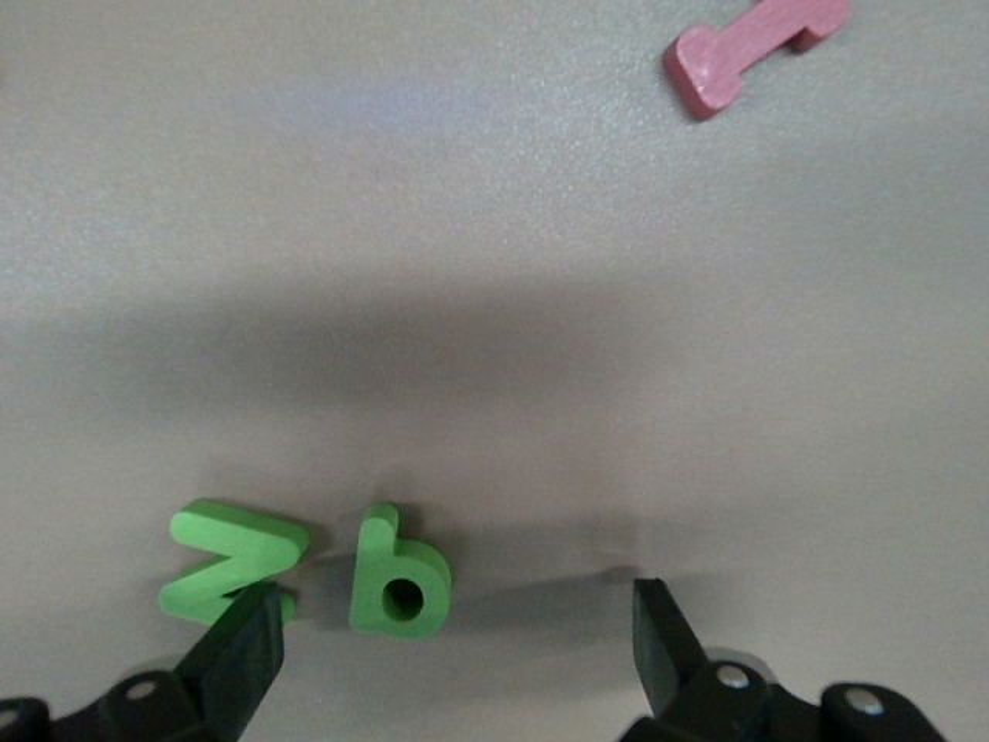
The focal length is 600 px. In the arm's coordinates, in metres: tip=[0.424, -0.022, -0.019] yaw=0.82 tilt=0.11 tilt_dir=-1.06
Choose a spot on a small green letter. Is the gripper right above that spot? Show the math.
Small green letter: at (399, 599)
Spot straight below the gripper: (458, 591)
Gap right in the image: about -0.015 m
Gap up in the image: about 0.004 m
Image right, in the arm's axes = (cos(yaw), sin(yaw)) = (cos(0.82), sin(0.82)) = (0.682, 0.731)
Image up, in the arm's axes = (-sin(yaw), cos(yaw)) = (-0.731, 0.682)
Move = gap right * image right + gap up * image up = -0.015 * (0.682, 0.731) + 0.004 * (-0.731, 0.682) = (-0.013, -0.008) m
New position = tip + move = (0.424, -0.022) + (-0.013, -0.008) = (0.411, -0.030) m
Distance to move = sqrt((-0.013)^2 + (-0.008)^2) = 0.015 m
Lined up (within 0.02 m)? 0.015 < 0.02, so yes
